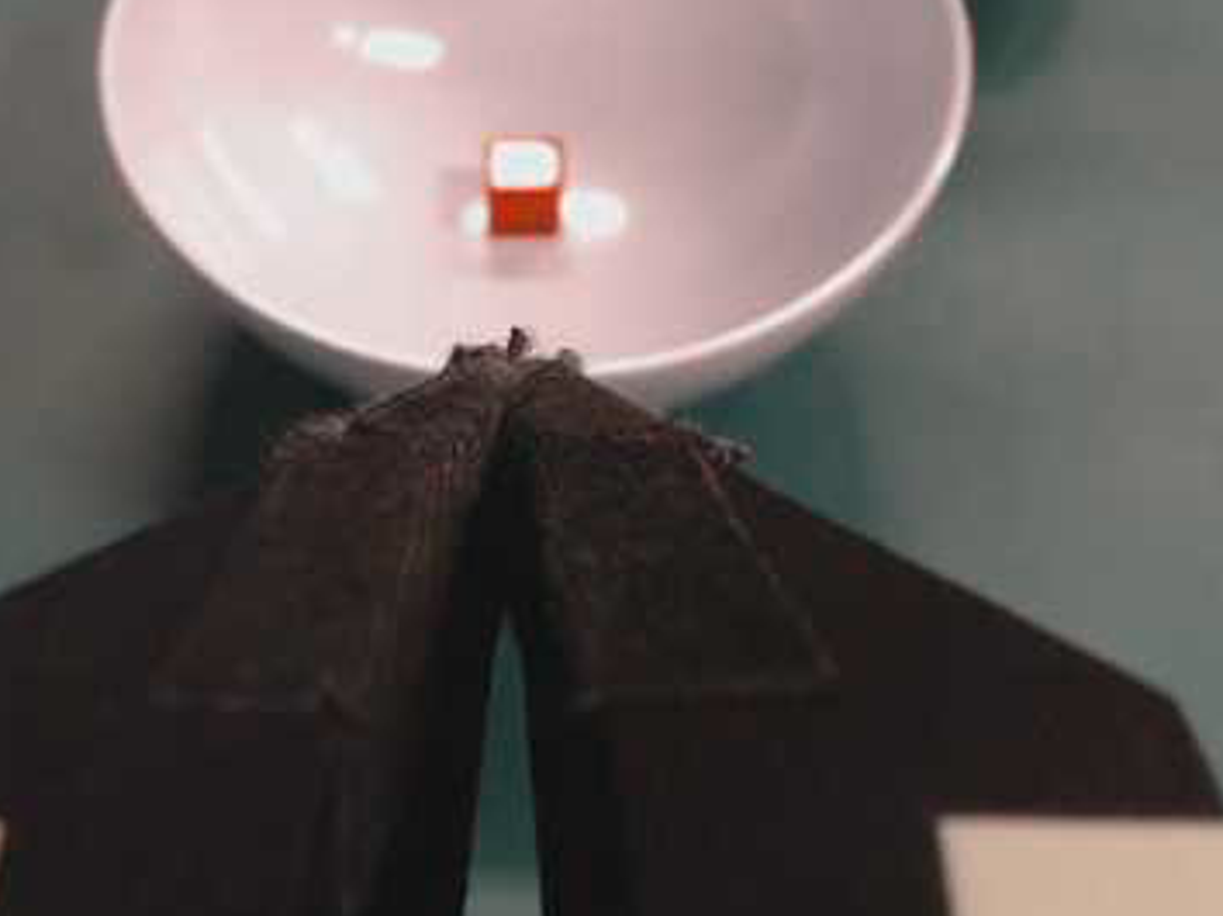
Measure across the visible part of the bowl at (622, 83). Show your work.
True span ≈ 9.9 cm
Edges: (100, 59), (967, 100)
Span in the image = √((967 - 100)² + (100 - 59)²) = 868 px
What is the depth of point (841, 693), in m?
0.080
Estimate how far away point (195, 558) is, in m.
0.093
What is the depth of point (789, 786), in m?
0.076
